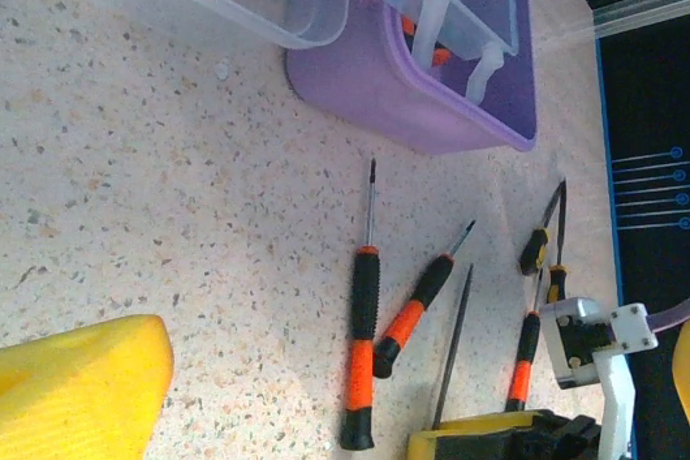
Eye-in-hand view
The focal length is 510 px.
Where does the loose screwdrivers at (x=359, y=343) sit laterally compared with the fingertips? Tell me briefly.
My estimate is 3.0 cm left.
Exercise: find the lateral displacement from the fingertips to the case at (x=427, y=102). Tell me briefly.
0.2 cm right or so.
depth of the case at (x=427, y=102)
Tell me briefly.
That's 23.0 cm.
